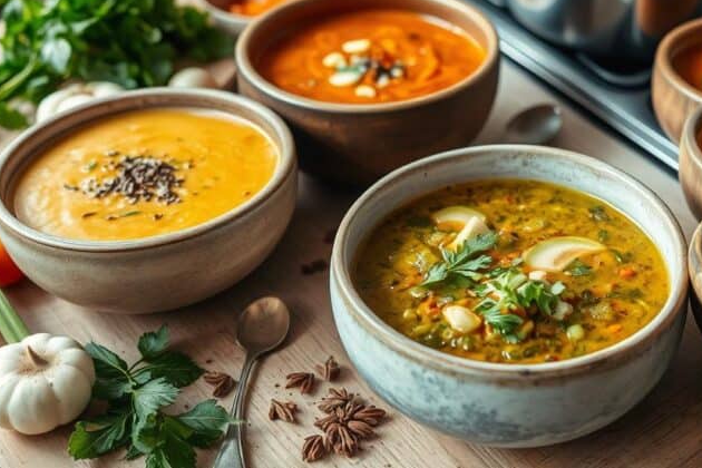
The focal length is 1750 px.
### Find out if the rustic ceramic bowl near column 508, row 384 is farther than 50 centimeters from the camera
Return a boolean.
True

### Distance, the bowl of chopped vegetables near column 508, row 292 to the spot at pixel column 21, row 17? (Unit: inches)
18.5 inches.

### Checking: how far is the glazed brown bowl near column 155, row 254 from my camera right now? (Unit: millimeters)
989 millimeters.

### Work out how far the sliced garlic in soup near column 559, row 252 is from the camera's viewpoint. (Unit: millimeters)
1009 millimeters.

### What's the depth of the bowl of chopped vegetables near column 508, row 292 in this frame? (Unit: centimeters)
95.9 centimeters.

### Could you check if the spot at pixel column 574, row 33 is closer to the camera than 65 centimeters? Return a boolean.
False

